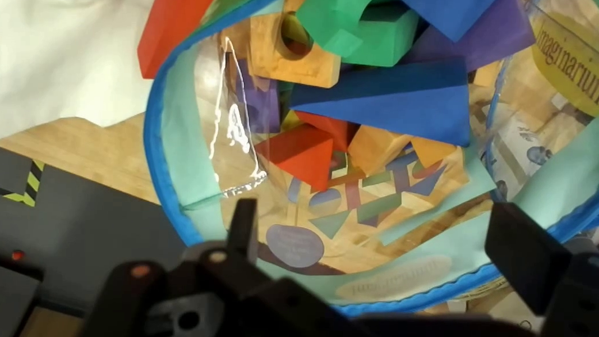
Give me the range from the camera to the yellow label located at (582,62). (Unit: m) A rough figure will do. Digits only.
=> 0.31
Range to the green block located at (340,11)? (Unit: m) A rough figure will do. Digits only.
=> 0.28
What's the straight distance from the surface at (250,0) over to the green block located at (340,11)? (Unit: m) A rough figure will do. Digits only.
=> 0.12
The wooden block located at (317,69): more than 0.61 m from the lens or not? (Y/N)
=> N.
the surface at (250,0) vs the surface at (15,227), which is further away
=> surface at (15,227)
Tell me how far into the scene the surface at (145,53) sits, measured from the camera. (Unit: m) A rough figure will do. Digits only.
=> 0.43
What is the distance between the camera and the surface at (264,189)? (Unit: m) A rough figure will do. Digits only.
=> 0.37
